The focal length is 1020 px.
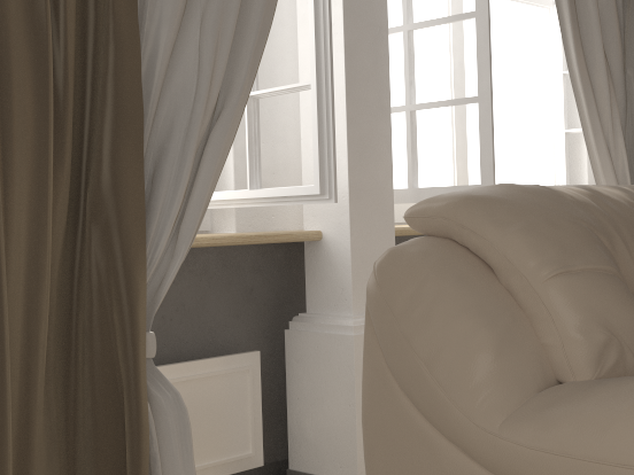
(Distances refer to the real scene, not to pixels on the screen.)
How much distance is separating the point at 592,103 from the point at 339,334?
1.16 meters

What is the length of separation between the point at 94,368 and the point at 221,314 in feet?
3.87

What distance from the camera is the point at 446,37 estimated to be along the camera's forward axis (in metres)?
4.14

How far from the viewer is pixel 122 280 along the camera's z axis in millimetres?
1985

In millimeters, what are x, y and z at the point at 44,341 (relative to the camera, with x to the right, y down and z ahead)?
(-495, 189, 1889)

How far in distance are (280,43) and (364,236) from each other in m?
0.74

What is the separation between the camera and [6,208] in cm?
181

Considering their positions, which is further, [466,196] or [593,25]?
[593,25]

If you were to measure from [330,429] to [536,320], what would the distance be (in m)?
1.35

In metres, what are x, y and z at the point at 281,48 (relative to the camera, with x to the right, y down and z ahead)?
(-0.11, -0.62, 3.34)

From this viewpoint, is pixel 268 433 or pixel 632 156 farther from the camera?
pixel 632 156

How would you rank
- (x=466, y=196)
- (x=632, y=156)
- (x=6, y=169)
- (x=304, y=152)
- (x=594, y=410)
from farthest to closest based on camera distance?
(x=632, y=156), (x=304, y=152), (x=466, y=196), (x=6, y=169), (x=594, y=410)

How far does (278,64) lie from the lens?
3.33 metres

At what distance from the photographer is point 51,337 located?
196cm

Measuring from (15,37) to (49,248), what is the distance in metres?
0.38

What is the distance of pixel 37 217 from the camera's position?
1.87 m

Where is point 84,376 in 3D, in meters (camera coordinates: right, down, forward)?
(-0.45, 0.27, 2.00)

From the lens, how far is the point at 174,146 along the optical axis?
2.17m

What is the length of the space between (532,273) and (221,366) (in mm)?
1404

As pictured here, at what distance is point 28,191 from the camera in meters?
1.86

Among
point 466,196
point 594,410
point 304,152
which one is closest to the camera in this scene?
point 594,410

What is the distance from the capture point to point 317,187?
106 inches

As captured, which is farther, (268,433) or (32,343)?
(268,433)
